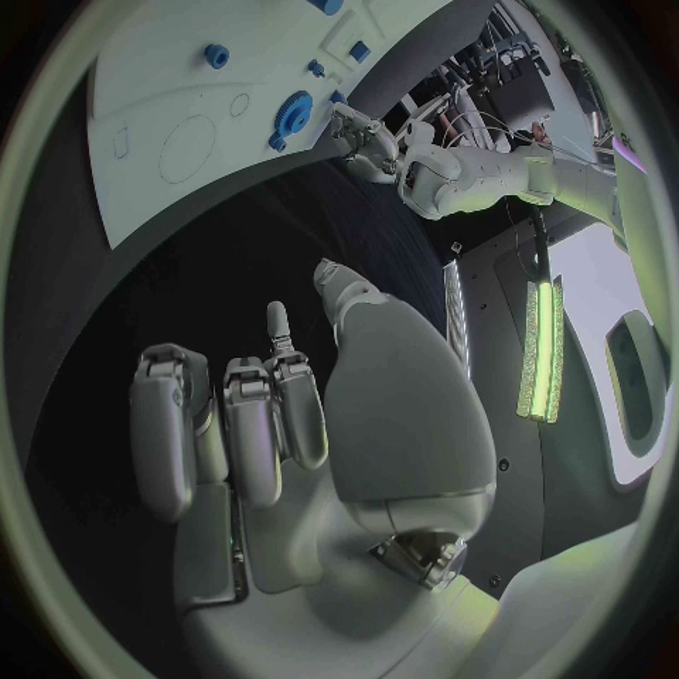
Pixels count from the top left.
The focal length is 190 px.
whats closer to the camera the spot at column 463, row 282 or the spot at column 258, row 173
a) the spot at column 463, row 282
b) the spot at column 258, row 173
b) the spot at column 258, row 173
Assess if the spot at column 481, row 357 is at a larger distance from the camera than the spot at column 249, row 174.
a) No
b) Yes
b) Yes
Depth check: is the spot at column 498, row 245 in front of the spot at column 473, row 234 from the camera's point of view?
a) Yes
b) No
a) Yes
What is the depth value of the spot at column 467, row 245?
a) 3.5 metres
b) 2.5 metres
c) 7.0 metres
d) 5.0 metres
b) 2.5 metres
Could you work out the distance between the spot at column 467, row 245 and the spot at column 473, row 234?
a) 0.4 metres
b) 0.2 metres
b) 0.2 metres
